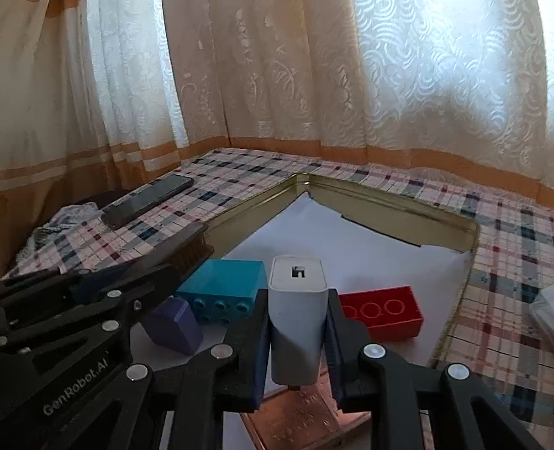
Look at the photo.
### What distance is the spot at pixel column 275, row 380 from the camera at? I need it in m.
roughly 0.105 metres

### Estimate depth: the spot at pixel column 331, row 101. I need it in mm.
roughly 404 millimetres

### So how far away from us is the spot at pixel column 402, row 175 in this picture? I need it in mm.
roughly 383 millimetres

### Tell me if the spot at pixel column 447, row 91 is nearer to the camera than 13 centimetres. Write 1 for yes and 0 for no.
0

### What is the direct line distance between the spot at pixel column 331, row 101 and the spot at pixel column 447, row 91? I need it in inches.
roughly 7.1 inches

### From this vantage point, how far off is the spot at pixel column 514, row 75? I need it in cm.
roughly 21.0 centimetres

